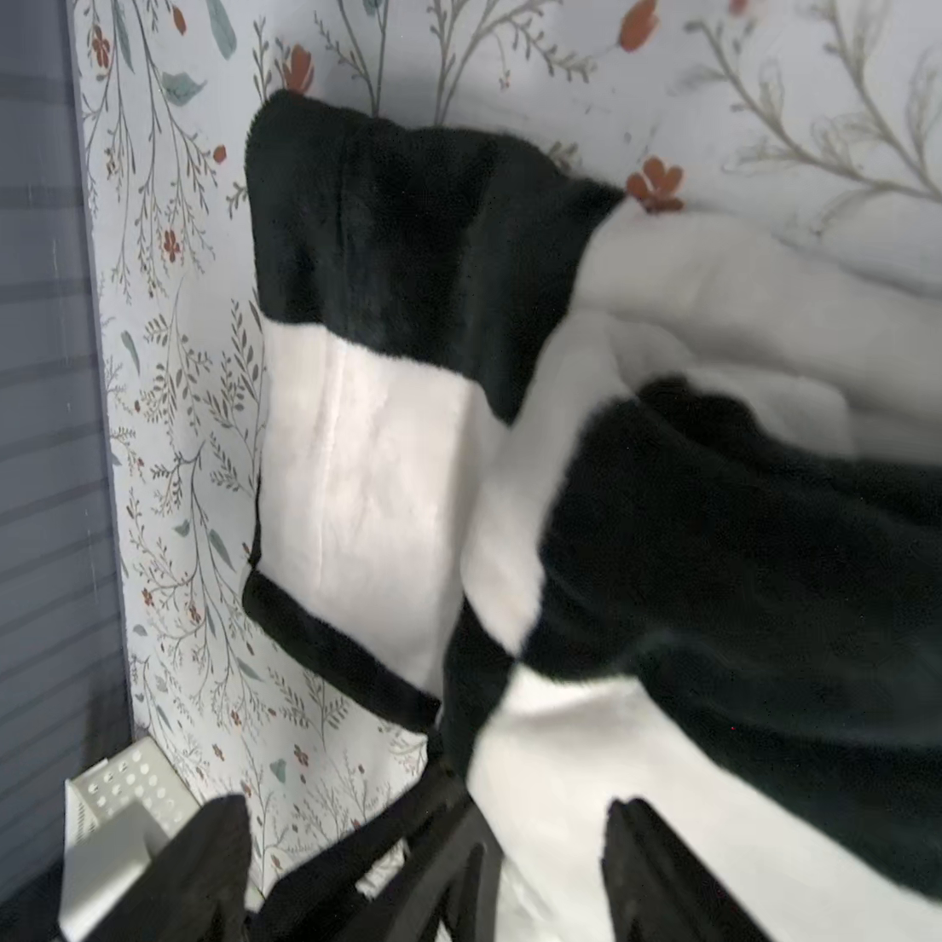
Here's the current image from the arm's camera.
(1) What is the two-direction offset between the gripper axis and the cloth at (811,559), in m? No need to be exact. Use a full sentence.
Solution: In the gripper frame, pointing the fingers straight at the cloth at (811,559) calls for a shift of 0.06 m right and 0.04 m up.
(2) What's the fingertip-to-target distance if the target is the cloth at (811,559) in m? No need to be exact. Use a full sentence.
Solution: Measured at the fingertips, my distance to the cloth at (811,559) is 0.08 m.
